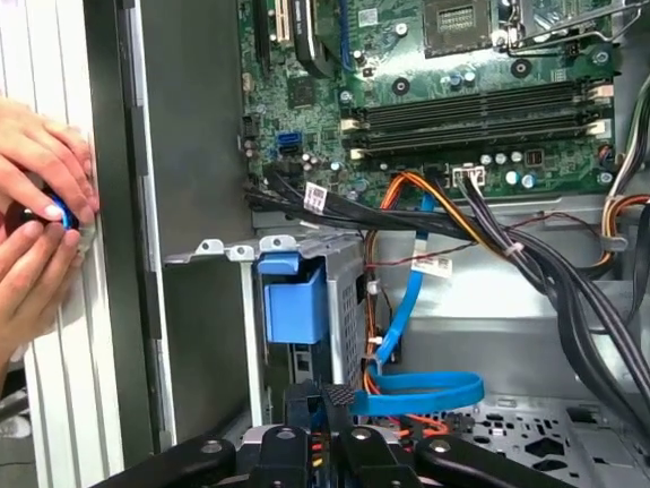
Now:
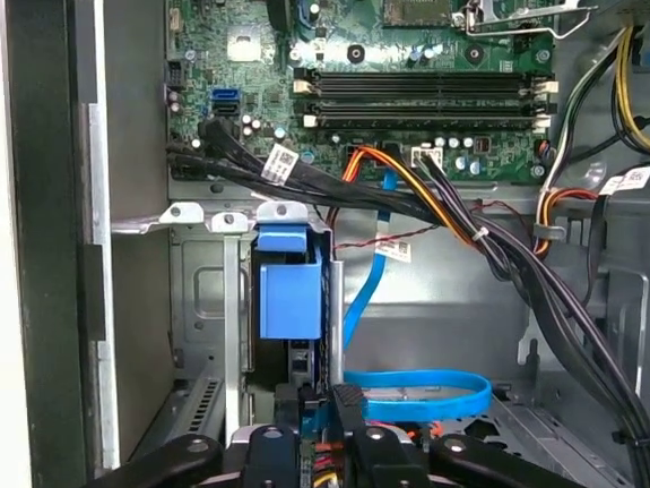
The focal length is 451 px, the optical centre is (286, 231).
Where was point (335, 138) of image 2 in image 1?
[383, 166]
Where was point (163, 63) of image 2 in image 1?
[238, 119]
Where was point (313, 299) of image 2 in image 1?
[305, 311]
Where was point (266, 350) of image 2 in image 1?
[277, 352]
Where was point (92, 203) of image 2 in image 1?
[148, 243]
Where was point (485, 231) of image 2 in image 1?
[518, 246]
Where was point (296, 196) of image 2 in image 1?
[334, 222]
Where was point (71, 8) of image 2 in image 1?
[128, 115]
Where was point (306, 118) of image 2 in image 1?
[353, 151]
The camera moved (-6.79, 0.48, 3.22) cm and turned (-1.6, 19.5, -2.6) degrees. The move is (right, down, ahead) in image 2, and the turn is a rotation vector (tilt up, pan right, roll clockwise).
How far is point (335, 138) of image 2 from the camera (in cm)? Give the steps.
Match in image 1: (383, 166)
Lens distortion: small
Corrected for the turn = (383, 166) rotated by (1.6, -19.5, 2.6) degrees = (231, 155)
Shift in x = 231 - 335 = -104 px
Pixels from centre = 231 - 286 = -55 px
Depth = (focal length * move right - pixels from centre * move ahead) / shift = (451 * (-6.79) - (-55) * 3.22) / (-104) = (-3062.29 - (-177.1)) / (-104) = -2885.19 / (-104) = 27.7 cm
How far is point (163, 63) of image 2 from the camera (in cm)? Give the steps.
Match in image 1: (238, 119)
Lens distortion: small
Corrected for the turn = (238, 119) rotated by (1.6, -19.5, 2.6) degrees = (75, 87)
Shift in x = 75 - 163 = -88 px
Pixels from centre = 75 - 286 = -211 px
Depth = (focal length * move right - pixels from centre * move ahead) / shift = (451 * (-6.79) - (-211) * 3.22) / (-88) = (-3062.29 - (-679.42)) / (-88) = -2382.87 / (-88) = 27.1 cm
